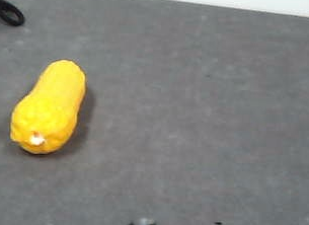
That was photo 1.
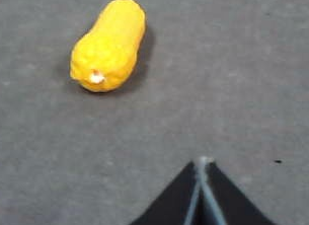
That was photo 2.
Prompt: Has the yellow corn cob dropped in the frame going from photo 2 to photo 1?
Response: Yes.

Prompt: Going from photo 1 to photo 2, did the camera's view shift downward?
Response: Yes.

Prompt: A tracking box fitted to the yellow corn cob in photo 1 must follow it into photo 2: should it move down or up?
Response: Up.

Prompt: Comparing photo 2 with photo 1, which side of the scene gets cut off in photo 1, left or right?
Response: Left.

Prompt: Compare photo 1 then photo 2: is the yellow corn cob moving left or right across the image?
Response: Right.

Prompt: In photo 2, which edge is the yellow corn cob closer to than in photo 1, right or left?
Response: Right.

